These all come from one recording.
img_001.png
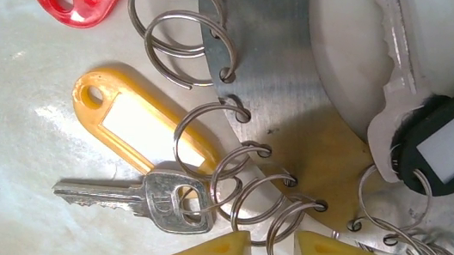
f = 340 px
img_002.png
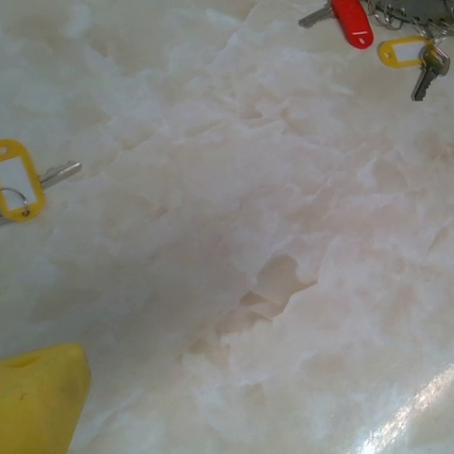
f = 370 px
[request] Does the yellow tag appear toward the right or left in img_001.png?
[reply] Left.
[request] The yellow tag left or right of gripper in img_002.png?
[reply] Left.
